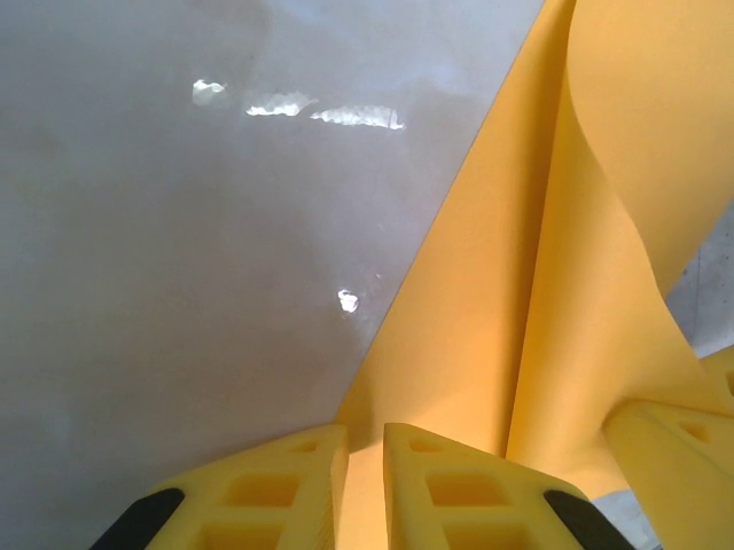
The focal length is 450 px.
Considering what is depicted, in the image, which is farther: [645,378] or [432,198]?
[645,378]

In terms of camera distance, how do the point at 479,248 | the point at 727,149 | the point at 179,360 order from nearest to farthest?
1. the point at 179,360
2. the point at 479,248
3. the point at 727,149

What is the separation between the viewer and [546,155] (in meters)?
0.087

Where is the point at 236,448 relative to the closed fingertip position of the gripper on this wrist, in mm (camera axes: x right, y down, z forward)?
(-23, -4, -14)

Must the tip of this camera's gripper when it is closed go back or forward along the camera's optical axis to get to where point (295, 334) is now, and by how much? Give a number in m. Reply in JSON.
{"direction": "back", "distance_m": 0.018}

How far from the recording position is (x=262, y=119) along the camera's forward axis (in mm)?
60

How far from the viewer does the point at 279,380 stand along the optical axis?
3.08 inches

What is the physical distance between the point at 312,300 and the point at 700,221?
125 mm

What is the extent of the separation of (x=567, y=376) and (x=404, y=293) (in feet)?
0.155

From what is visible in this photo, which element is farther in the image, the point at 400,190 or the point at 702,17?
the point at 702,17

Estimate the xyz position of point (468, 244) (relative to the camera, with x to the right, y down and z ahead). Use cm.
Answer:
(2.1, -0.7, 8.7)

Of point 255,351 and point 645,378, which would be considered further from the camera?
point 645,378

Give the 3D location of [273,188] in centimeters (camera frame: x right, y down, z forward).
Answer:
(-1.2, -1.3, 6.4)

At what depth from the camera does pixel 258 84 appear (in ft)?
0.189

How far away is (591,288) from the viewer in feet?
0.308

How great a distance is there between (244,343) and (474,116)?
0.054 m

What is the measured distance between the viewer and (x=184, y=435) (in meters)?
0.073

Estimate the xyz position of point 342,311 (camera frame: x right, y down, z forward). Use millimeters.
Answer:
(-3, 6, 79)

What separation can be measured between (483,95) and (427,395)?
0.062 m

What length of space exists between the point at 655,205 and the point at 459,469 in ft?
0.300

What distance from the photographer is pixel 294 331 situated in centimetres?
7.6

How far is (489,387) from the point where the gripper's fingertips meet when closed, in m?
0.035

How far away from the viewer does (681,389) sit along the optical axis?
0.323 ft

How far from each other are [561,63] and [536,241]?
0.034 m

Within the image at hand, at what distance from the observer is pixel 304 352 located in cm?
7.9

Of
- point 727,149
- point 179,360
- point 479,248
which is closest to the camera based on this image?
point 179,360

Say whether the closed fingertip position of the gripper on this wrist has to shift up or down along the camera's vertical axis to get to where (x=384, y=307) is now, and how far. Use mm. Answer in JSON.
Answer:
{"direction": "up", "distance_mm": 29}
